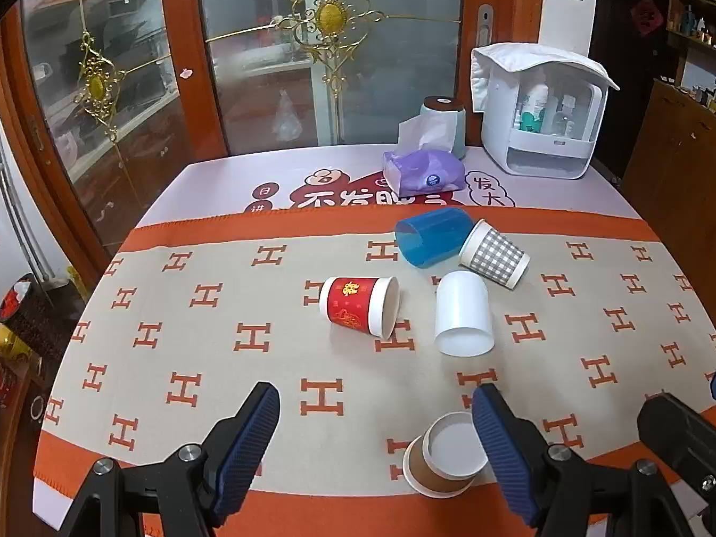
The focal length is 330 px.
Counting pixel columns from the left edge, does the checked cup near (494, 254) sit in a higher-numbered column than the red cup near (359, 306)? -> yes
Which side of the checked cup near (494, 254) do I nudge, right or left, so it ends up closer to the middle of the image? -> right
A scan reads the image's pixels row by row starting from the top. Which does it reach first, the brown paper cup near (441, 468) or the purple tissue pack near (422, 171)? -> the purple tissue pack
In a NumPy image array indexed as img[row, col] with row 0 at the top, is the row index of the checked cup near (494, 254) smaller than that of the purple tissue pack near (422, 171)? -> no
